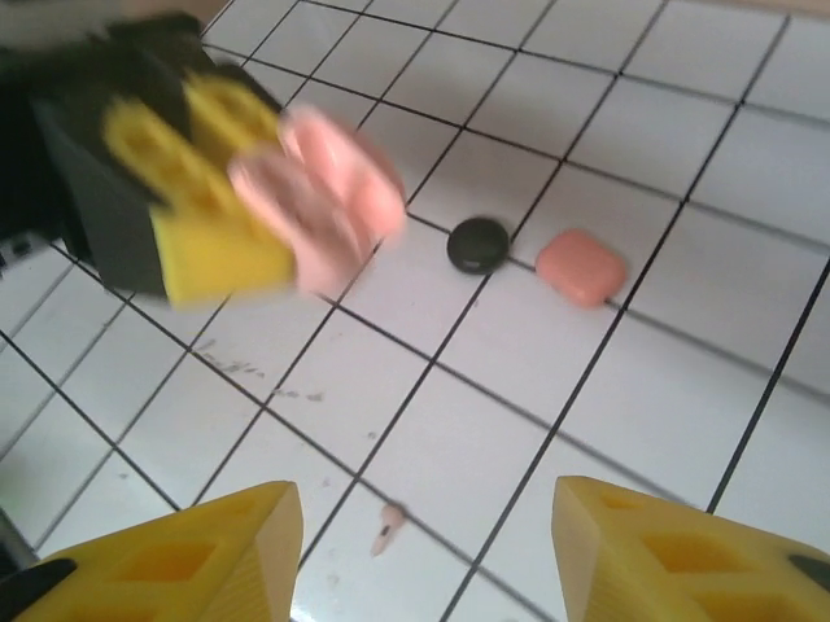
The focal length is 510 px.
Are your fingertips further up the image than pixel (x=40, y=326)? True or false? False.
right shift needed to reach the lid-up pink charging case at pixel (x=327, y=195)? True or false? false
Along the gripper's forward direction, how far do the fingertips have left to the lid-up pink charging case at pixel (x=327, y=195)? Roughly 3.4 inches ahead of the tips.
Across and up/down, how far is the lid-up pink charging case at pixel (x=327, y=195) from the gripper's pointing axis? It's 1.1 inches left and 1.4 inches up.
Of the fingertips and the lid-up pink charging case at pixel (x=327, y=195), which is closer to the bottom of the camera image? The fingertips are nearer the bottom of the camera image than the lid-up pink charging case at pixel (x=327, y=195).
